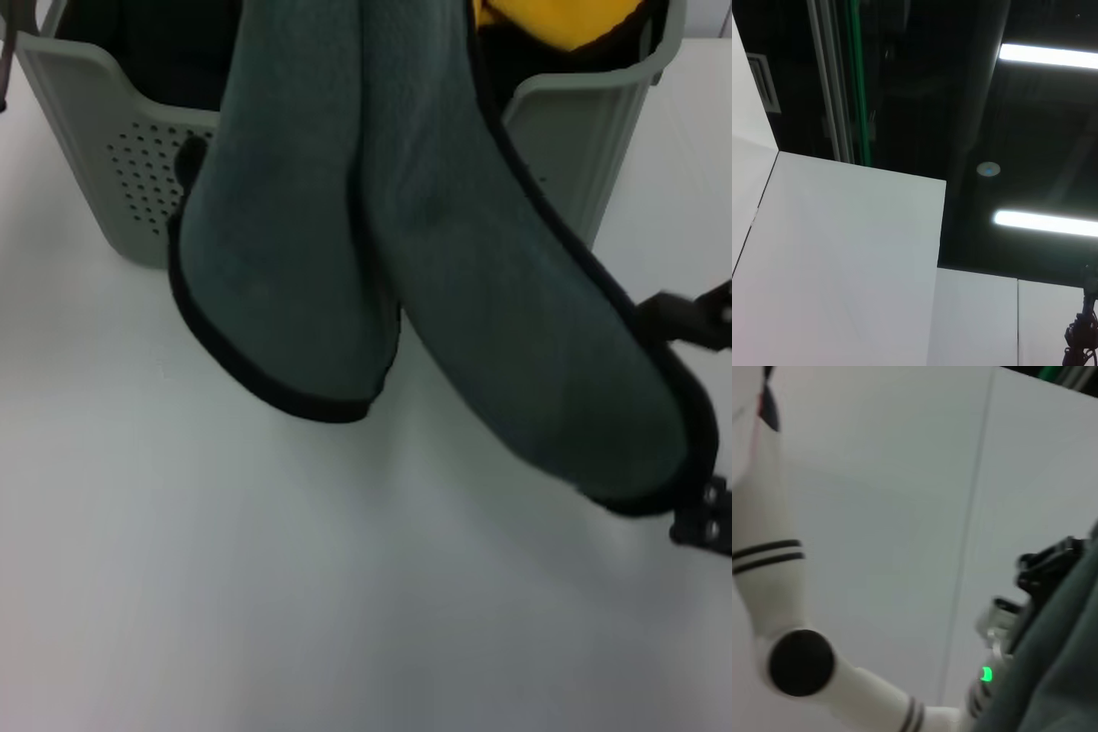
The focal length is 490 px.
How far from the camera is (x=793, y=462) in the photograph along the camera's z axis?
85.3cm

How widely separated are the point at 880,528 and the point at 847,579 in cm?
10.6

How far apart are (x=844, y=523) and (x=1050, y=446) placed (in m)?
0.457

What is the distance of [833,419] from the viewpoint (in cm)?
89.6

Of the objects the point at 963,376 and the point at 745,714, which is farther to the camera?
the point at 963,376

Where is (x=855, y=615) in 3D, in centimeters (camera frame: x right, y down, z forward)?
(-9.4, 10.8, 80.3)

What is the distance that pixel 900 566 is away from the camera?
0.846 m

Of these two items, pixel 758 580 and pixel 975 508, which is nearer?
pixel 758 580

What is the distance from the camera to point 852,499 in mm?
860

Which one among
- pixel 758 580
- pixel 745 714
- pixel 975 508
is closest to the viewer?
pixel 758 580

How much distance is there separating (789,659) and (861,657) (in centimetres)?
30.5

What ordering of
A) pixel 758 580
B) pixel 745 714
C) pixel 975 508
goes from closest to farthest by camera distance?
pixel 758 580 → pixel 745 714 → pixel 975 508

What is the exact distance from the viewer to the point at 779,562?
0.502 meters

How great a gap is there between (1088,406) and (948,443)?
0.345 metres

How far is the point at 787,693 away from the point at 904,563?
1.285 feet

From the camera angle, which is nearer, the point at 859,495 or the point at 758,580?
the point at 758,580

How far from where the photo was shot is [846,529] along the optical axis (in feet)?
2.762

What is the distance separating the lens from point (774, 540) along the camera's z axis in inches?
19.92

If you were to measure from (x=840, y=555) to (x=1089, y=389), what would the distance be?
1.958 metres

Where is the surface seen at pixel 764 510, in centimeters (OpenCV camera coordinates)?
(-15.0, -3.9, 50.8)

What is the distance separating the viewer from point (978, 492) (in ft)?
3.035

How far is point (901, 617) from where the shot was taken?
32.28 inches

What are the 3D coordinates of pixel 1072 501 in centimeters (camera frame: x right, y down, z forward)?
(31.0, -9.4, 96.6)
